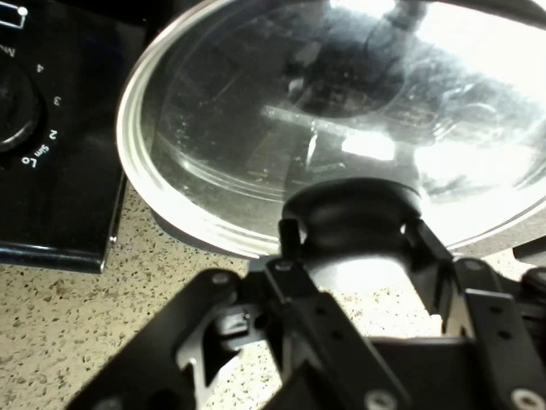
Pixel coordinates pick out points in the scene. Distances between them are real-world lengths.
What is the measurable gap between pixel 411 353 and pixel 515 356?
20mm

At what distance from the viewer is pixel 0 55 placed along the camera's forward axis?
0.20m

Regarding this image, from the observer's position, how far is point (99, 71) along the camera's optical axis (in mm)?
233

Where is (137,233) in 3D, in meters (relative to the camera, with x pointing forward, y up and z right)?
(0.348, -0.024, -0.112)

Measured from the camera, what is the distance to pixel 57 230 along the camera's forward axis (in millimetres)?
221

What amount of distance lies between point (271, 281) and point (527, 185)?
0.14 metres

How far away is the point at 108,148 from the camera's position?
0.23 metres

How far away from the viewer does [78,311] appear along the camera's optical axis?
12.29 inches

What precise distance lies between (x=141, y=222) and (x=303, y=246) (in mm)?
228

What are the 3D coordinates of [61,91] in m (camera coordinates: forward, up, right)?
(0.226, 0.061, -0.113)

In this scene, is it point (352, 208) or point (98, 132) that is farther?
point (98, 132)

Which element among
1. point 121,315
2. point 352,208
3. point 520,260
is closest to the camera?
point 352,208

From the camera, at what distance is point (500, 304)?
99 millimetres

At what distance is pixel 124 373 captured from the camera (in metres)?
0.08

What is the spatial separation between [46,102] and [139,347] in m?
0.18

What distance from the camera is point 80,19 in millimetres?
232

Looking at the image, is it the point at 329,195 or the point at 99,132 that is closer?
the point at 329,195

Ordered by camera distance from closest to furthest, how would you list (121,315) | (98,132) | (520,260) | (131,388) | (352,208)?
(131,388) → (352,208) → (98,132) → (121,315) → (520,260)

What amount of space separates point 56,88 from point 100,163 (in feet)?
0.15

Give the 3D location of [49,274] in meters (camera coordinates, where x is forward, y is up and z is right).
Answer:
(0.315, -0.052, -0.167)

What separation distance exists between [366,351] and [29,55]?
9.04 inches

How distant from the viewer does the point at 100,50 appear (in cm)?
23.4

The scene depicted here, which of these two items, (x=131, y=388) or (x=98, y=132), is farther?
(x=98, y=132)
